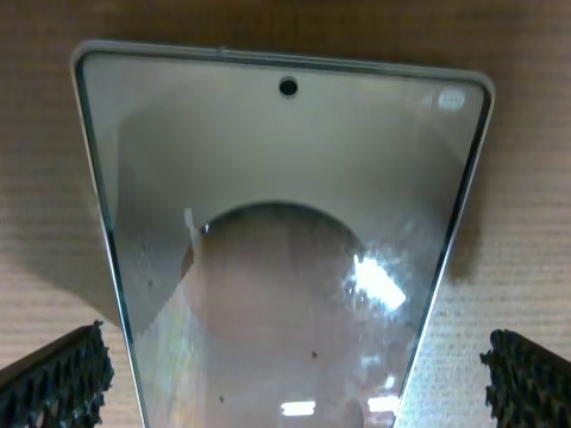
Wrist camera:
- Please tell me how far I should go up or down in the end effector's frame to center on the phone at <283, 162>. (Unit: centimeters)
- 4.6 cm up
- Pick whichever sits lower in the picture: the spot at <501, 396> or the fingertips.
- the spot at <501, 396>
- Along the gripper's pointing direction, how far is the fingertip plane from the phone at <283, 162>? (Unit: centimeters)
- 0.7 cm
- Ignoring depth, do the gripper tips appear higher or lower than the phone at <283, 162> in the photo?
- lower
